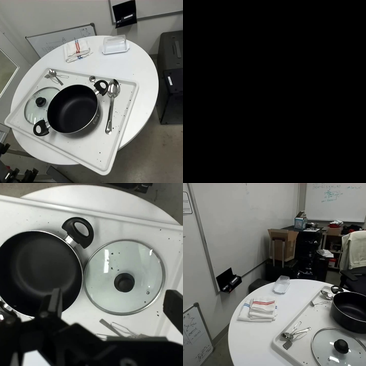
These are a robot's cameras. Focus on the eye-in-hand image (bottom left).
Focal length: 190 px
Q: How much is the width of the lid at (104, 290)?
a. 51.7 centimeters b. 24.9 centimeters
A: b
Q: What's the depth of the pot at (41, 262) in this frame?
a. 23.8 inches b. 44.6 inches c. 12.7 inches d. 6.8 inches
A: a
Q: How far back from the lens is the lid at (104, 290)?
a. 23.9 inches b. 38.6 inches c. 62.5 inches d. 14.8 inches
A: a
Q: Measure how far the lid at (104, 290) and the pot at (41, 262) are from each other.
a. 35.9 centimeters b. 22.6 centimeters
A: b
